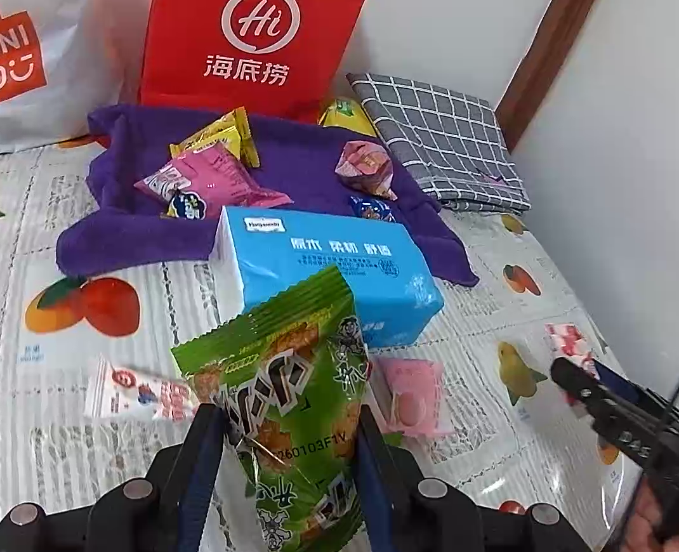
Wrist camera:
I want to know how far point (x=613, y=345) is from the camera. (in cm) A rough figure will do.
Point (x=613, y=345) sits about 61 cm away.
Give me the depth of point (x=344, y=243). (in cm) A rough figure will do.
27 cm, roughly.
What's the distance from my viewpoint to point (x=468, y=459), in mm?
Depth: 258 mm.
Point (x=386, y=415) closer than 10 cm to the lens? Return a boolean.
False
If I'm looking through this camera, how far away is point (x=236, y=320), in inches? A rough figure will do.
It's roughly 4 in from the lens.
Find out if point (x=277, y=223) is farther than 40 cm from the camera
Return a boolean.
False
